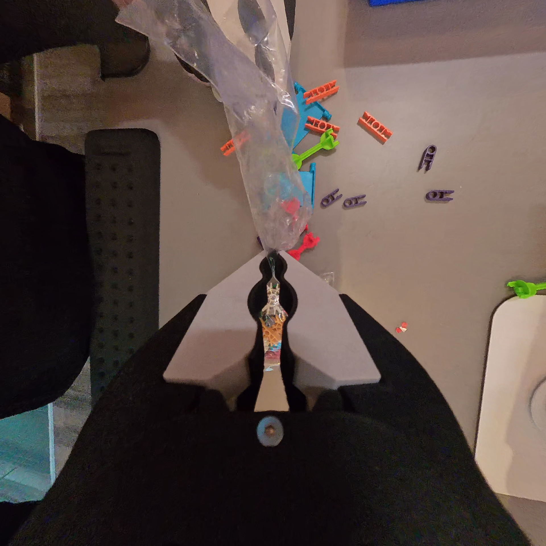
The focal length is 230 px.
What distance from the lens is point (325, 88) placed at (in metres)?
0.249

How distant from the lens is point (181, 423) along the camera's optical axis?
5.0 centimetres

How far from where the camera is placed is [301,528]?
0.038 m

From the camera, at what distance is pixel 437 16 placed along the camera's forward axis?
0.744 feet

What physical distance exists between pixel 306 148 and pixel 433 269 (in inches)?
7.71

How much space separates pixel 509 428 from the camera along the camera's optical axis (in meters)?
0.250

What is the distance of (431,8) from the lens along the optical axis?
0.227 meters

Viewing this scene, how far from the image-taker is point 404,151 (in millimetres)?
245

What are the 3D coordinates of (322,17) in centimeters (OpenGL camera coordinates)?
(5.3, 27.4, -24.5)

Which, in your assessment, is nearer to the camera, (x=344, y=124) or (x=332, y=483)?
(x=332, y=483)

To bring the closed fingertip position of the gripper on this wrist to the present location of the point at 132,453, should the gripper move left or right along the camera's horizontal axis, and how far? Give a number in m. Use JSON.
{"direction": "left", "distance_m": 0.029}

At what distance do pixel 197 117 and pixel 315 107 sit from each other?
0.144 metres

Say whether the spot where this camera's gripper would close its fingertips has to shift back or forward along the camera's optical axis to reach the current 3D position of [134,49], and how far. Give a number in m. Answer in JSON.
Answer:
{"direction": "forward", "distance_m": 0.127}

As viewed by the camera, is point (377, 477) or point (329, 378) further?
point (329, 378)

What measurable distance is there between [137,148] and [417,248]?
34.9 centimetres

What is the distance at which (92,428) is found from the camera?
0.053 m

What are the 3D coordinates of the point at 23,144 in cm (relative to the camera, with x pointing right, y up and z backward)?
(-27.3, 14.1, -25.1)

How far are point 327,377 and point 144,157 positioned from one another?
0.326 meters

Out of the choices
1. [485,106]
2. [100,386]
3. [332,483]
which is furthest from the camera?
[100,386]

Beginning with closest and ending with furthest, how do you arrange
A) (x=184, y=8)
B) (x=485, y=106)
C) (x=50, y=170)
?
(x=184, y=8)
(x=485, y=106)
(x=50, y=170)

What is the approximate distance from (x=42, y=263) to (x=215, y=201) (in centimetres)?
20.1

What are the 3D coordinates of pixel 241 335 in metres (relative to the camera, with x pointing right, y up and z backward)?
(-0.011, -0.021, -0.076)

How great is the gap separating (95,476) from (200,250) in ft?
0.893

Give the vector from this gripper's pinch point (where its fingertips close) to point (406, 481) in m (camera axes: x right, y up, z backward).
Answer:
(0.024, -0.054, 0.110)

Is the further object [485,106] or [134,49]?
[134,49]

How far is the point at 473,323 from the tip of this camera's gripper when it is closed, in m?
0.249

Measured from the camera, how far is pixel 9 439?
1811 millimetres
